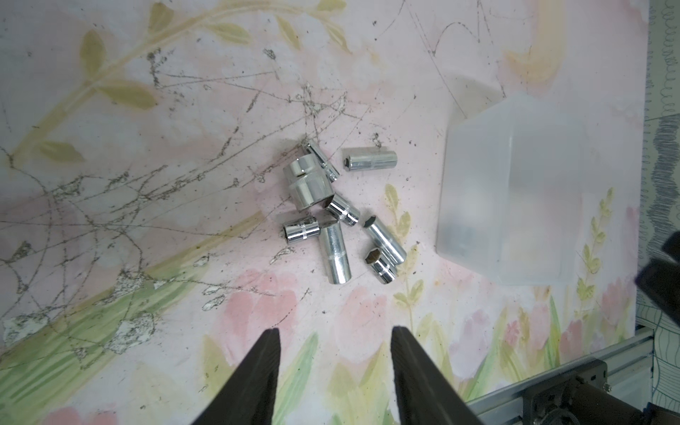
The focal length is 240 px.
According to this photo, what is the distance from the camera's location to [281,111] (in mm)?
189

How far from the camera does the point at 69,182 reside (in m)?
0.142

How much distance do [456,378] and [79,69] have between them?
1.342 feet

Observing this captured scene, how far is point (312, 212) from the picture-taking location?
20.0cm

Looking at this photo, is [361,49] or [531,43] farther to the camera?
[531,43]

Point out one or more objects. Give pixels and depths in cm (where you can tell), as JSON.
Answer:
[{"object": "box", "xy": [515, 191]}, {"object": "pink flowered desktop", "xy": [147, 228], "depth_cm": 15.7}]

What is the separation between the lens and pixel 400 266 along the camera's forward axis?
236 mm

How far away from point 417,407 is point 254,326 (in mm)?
145

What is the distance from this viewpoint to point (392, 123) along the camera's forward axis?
229 mm

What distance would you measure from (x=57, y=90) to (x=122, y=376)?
17.0 centimetres

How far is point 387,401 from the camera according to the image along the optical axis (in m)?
0.233

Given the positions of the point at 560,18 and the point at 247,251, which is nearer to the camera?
the point at 247,251

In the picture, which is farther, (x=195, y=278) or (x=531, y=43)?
(x=531, y=43)

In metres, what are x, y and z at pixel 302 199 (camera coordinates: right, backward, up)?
(-0.023, -0.169, 0.005)

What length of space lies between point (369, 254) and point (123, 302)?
0.593ft

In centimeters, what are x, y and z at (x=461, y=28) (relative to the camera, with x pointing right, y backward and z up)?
(13.9, -26.0, 18.3)

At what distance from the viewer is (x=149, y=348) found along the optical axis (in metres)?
0.159

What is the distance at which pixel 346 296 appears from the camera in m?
0.214
